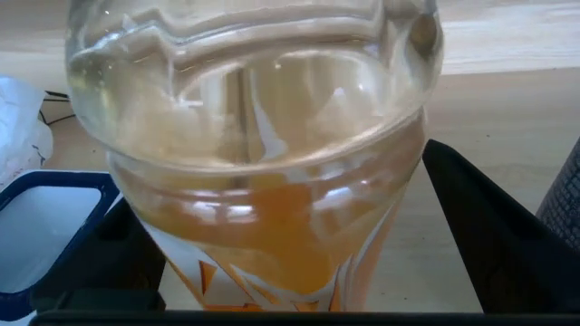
Say the depth of the scanner at pixel (x=45, y=225).
Answer: 18.1 cm
From where this photo was taken, how far away is the spot at (x=505, y=14)?
Answer: 36.9 cm
How far would I have to move to get from the spot at (x=505, y=14) to the scanner at pixel (x=45, y=225) in a straight line?
Answer: 51.0 cm
how far away is the spot at (x=428, y=261) from the camera in this shot
Answer: 20.2 cm
How far does the spot at (x=59, y=232) lie from the point of view of this shot?
Answer: 17.6 cm
How far off is the spot at (x=464, y=289) from whoever took this picture?
Answer: 18.5 cm
So is the spot at (x=418, y=306) further from the camera than 7.4 cm, would you say? Answer yes or no.
Answer: yes
